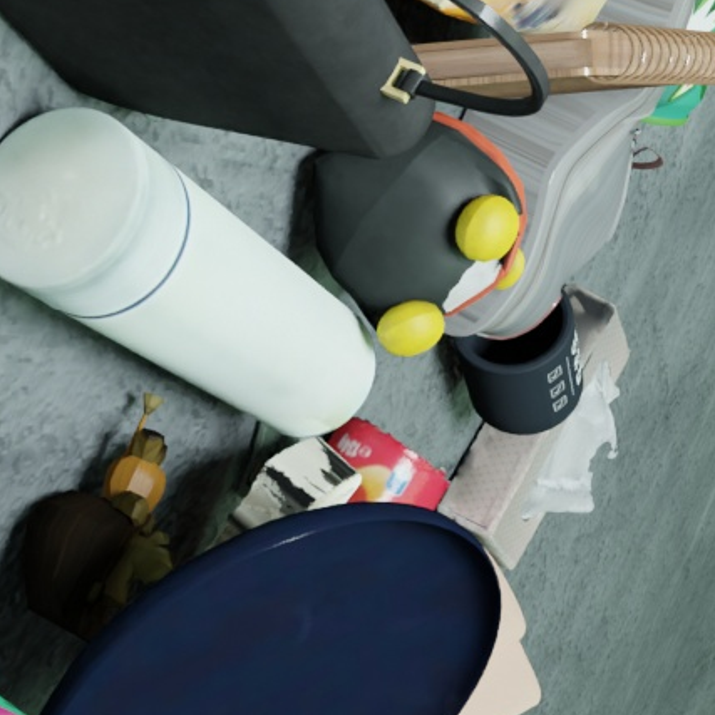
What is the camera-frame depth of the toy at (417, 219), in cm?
71.8
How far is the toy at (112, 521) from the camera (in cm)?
62.6
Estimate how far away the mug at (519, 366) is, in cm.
92.2
